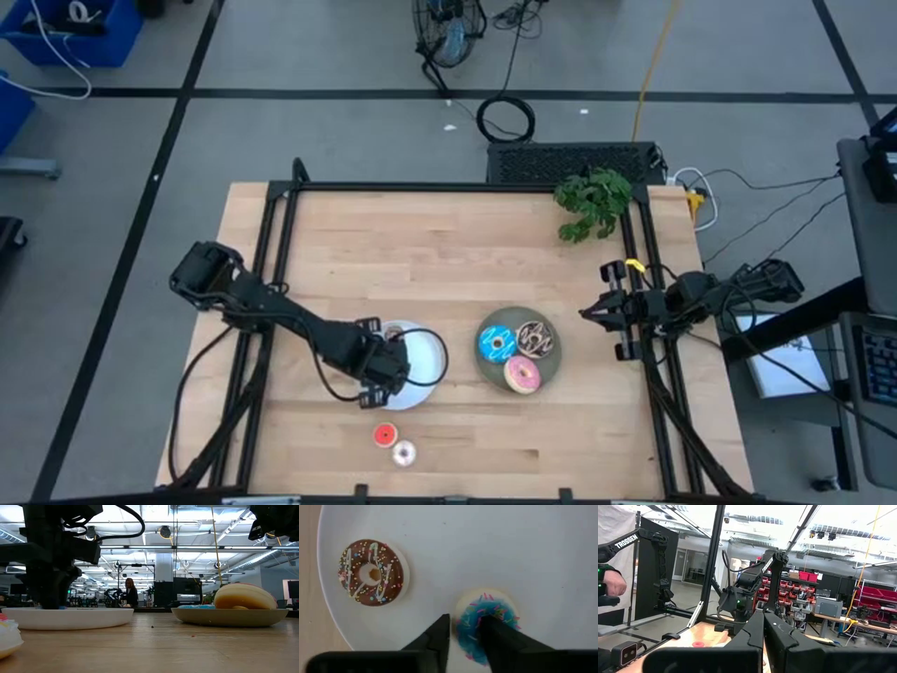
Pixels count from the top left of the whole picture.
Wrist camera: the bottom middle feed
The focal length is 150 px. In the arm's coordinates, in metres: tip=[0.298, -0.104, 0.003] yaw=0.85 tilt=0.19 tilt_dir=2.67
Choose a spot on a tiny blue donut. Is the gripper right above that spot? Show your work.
Tiny blue donut: at (469, 627)
Spot straight below the gripper: (463, 616)
Offset right in the picture ≈ 0.003 m
Offset up in the picture ≈ -0.002 m
Picture right, in the arm's axes = (cos(yaw), sin(yaw)) = (cos(0.85), sin(0.85)) = (0.660, 0.751)
Picture up, in the arm's axes = (-sin(yaw), cos(yaw)) = (-0.751, 0.660)
Move = offset right × picture right + offset up × picture up = 0.003 × (0.660, 0.751) + (-0.002) × (-0.751, 0.660) = (0.003, 0.001) m
Target = tip + move = (0.298, -0.104) + (0.003, 0.001) = (0.301, -0.103) m
Distance to move = √(0.003² + 0.001²) = 0.003 m
Lined up (within 0.02 m)? 0.003 < 0.02, so yes
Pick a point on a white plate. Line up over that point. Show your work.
White plate: at (495, 547)
Spot straight below the gripper: (463, 616)
Offset right in the picture ≈ 0.021 m
Offset up in the picture ≈ 0.049 m
Picture right, in the arm's axes = (cos(yaw), sin(yaw)) = (cos(0.85), sin(0.85)) = (0.660, 0.751)
Picture up, in the arm's axes = (-sin(yaw), cos(yaw)) = (-0.751, 0.660)
Move = offset right × picture right + offset up × picture up = 0.021 × (0.660, 0.751) + 0.049 × (-0.751, 0.660) = (-0.023, 0.048) m
Target = tip + move = (0.298, -0.104) + (-0.023, 0.048) = (0.275, -0.056) m
Distance to move = √((-0.023)² + 0.048²) = 0.053 m
Already lined up (within 0.02 m)? 0.053 ≥ 0.02, so no
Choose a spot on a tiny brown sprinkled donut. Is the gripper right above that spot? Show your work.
Tiny brown sprinkled donut: at (369, 571)
Spot straight below the gripper: (463, 616)
Offset right in the picture ≈ -0.065 m
Offset up in the picture ≈ 0.032 m
Picture right, in the arm's axes = (cos(yaw), sin(yaw)) = (cos(0.85), sin(0.85)) = (0.660, 0.751)
Picture up, in the arm's axes = (-sin(yaw), cos(yaw)) = (-0.751, 0.660)
Move = offset right × picture right + offset up × picture up = -0.065 × (0.660, 0.751) + 0.032 × (-0.751, 0.660) = (-0.067, -0.028) m
Target = tip + move = (0.298, -0.104) + (-0.067, -0.028) = (0.231, -0.132) m
Distance to move = √((-0.067)² + (-0.028)²) = 0.073 m
Lined up (within 0.02 m)? 0.073 ≥ 0.02, so no
